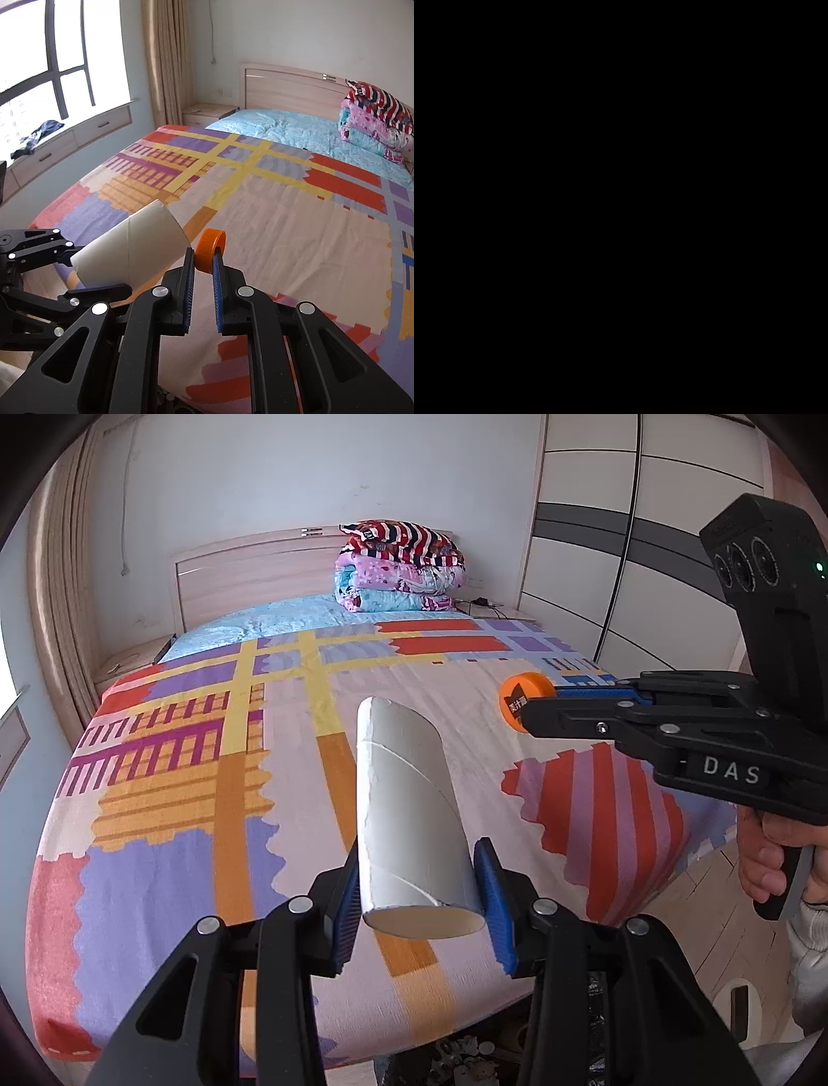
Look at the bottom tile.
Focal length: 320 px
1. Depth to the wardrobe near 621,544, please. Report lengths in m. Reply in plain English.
The wardrobe near 621,544 lies at roughly 1.244 m from the camera.
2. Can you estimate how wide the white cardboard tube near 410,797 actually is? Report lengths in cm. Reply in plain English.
The white cardboard tube near 410,797 measures 3.6 cm across.
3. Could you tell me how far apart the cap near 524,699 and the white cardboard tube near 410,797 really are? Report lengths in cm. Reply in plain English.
The 3D distance between the cap near 524,699 and the white cardboard tube near 410,797 comes to 7.6 cm.
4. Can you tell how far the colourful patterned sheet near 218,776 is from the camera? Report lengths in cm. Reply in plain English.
The camera is separated from the colourful patterned sheet near 218,776 by 21.4 cm.
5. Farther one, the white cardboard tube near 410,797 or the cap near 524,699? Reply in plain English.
Out of the white cardboard tube near 410,797 and the cap near 524,699, the one further from the camera is the cap.
